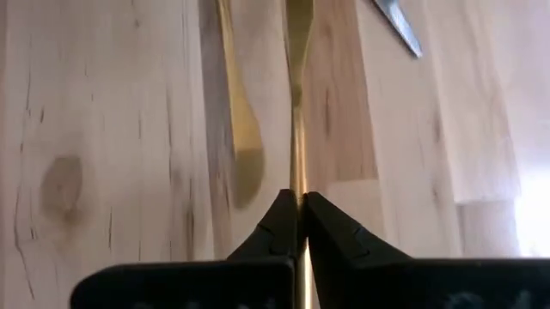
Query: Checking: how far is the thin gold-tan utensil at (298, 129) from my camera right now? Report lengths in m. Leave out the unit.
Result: 0.147
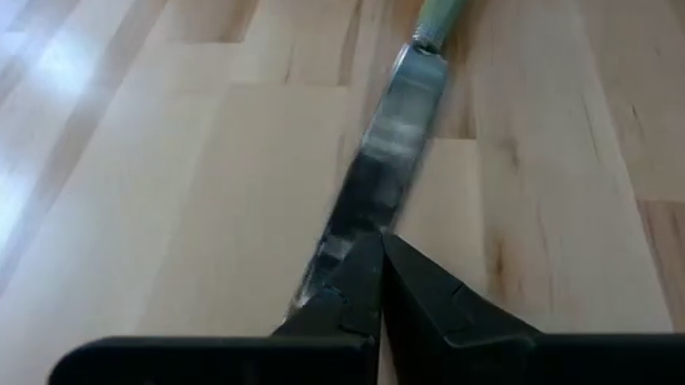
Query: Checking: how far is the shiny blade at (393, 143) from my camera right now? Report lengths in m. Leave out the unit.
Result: 0.127
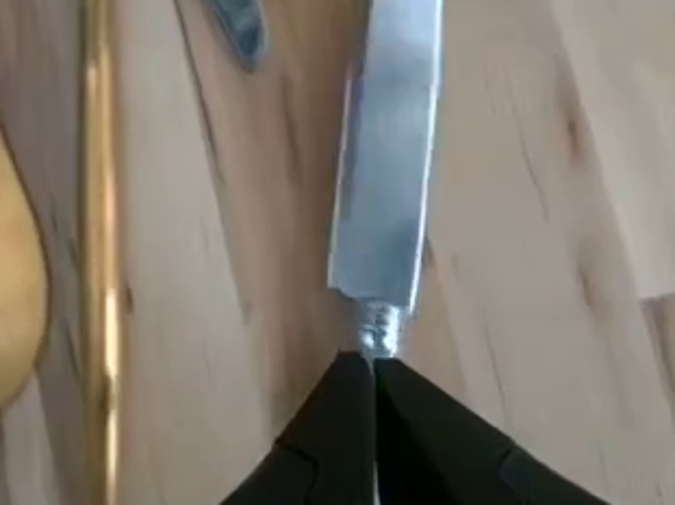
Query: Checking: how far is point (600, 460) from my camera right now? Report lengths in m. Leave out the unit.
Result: 0.153
